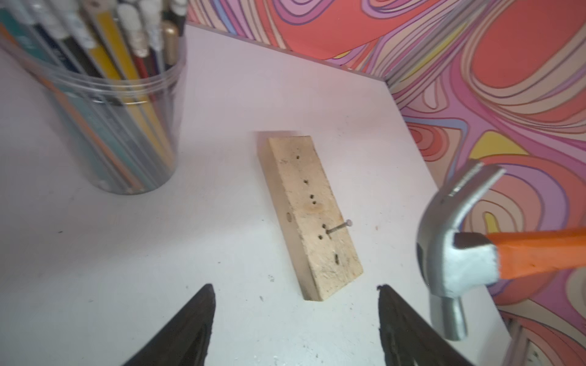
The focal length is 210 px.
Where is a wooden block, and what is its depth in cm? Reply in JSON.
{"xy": [312, 215], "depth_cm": 26.9}
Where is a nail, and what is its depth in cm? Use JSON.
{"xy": [339, 227], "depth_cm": 28.3}
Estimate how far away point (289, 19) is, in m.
0.425
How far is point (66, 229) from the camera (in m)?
0.178
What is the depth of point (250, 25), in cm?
40.9
